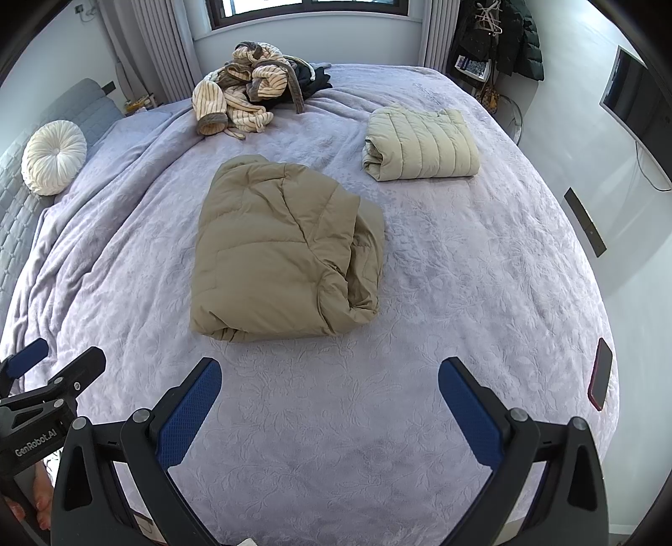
Q1. How far away from the viewer does the point at (495, 418) sit? Tell me briefly.
A1. That's 6.5 centimetres.

Q2. Between the point at (263, 313) and the point at (146, 132), how far is it? Tell me briefly.
A2. ~122.0 centimetres

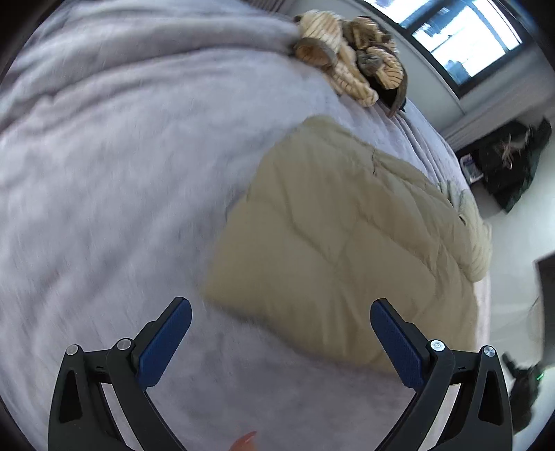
Q3. How far away from the viewer does the point at (175, 170) sit? Tell me briefly.
A3. That's 20.0 centimetres.

Q4. Between the point at (164, 397) and the point at (118, 259), how far is it? Tell me briefly.
A4. ~12.3 centimetres

